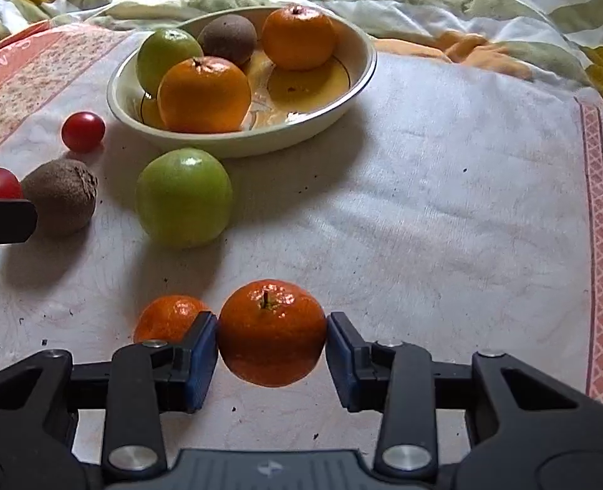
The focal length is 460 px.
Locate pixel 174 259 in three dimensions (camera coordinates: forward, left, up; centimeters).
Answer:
(25.1, 7.0, -0.9)

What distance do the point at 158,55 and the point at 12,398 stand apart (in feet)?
0.966

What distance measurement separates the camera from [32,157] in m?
0.324

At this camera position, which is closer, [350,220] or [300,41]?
[350,220]

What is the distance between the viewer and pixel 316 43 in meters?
0.332

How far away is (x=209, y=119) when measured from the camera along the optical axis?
27.6 centimetres

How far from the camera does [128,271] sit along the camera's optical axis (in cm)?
24.8

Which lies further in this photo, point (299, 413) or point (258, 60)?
point (258, 60)

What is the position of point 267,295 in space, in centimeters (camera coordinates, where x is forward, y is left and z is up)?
(13.5, 1.0, -1.5)

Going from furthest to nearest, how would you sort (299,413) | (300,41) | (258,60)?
(258,60) > (300,41) > (299,413)

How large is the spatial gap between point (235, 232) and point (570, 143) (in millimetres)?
243

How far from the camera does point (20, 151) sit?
33.2 centimetres

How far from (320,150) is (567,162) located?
6.82 inches

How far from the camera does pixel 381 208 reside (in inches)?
10.48

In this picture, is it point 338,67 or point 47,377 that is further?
point 338,67

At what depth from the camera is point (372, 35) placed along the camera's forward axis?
0.786m

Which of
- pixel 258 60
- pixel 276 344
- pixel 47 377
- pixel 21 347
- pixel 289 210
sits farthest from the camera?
pixel 258 60

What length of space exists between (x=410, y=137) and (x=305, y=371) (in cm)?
21.5

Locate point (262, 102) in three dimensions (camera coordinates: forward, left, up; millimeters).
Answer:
(331, 28, 105)

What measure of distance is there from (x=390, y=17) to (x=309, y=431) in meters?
0.780

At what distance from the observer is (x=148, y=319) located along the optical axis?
0.630 feet

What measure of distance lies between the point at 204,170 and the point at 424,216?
12.5 cm

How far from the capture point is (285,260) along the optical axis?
24.6 cm
